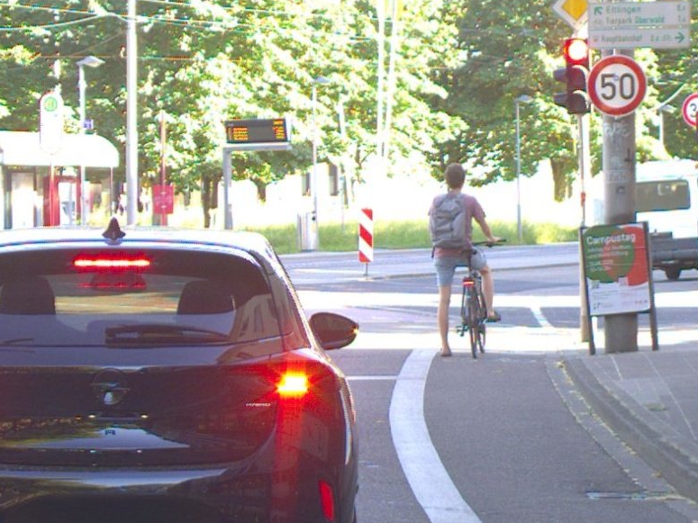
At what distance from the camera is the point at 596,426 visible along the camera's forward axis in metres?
21.6

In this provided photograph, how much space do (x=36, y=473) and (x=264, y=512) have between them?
0.74 meters

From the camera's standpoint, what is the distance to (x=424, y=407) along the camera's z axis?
23.2 m

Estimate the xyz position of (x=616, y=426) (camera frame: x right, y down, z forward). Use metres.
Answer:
(1.87, 1.15, 21.65)

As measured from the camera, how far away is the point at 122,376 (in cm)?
989

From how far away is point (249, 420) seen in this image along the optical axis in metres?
9.88

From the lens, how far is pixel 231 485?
9893 millimetres

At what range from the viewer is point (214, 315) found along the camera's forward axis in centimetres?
1016

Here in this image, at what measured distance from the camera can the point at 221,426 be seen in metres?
9.97

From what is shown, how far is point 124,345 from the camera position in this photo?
9.98 metres

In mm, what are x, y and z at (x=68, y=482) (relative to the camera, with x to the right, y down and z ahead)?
(-888, 695, 9777)

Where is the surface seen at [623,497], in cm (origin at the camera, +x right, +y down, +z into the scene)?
(152, 129, 1707)

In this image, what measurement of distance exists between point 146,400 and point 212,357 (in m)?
0.26

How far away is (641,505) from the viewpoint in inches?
659
